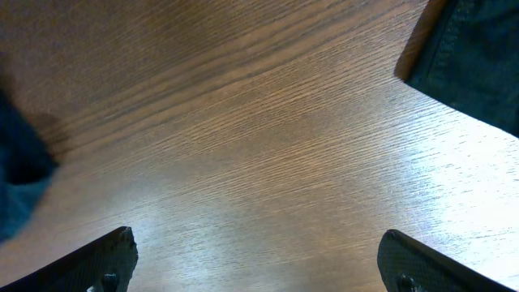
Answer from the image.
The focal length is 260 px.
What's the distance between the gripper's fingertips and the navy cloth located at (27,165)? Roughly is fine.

about 12 inches

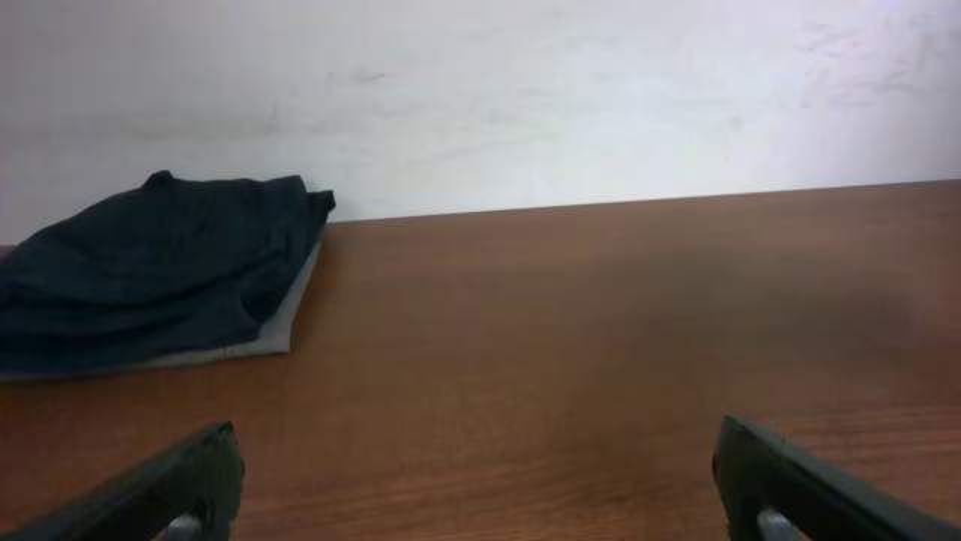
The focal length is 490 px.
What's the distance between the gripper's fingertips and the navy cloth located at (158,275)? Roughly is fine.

about 17 inches

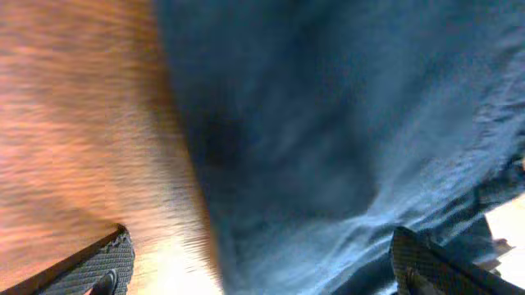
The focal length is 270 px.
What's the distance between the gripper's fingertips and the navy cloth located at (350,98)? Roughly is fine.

about 3 inches

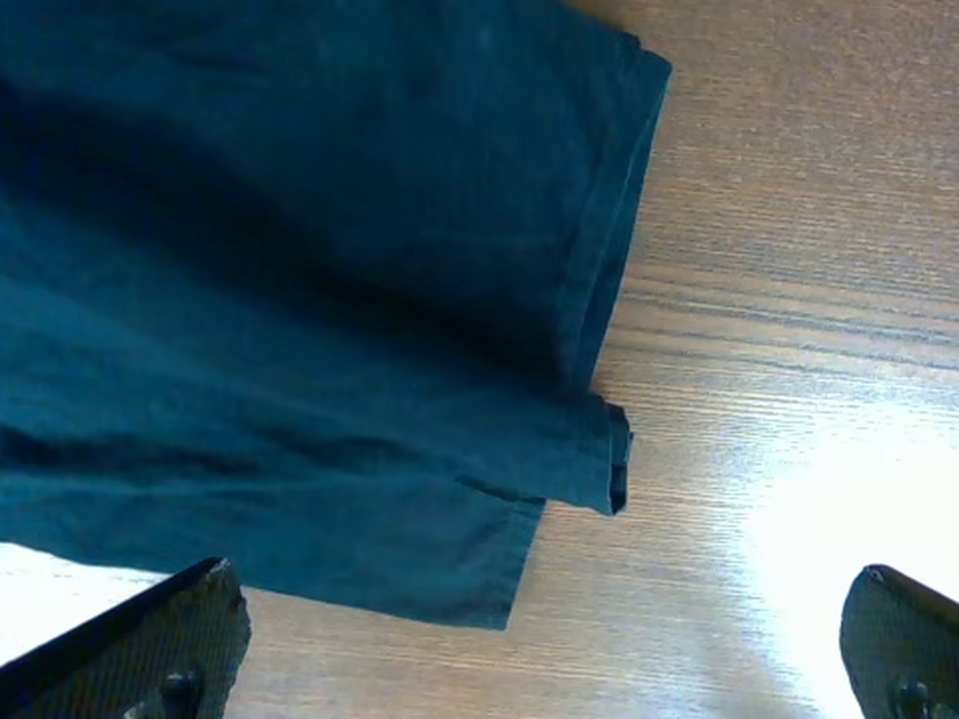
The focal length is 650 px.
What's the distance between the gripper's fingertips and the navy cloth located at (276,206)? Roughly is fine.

about 9 inches

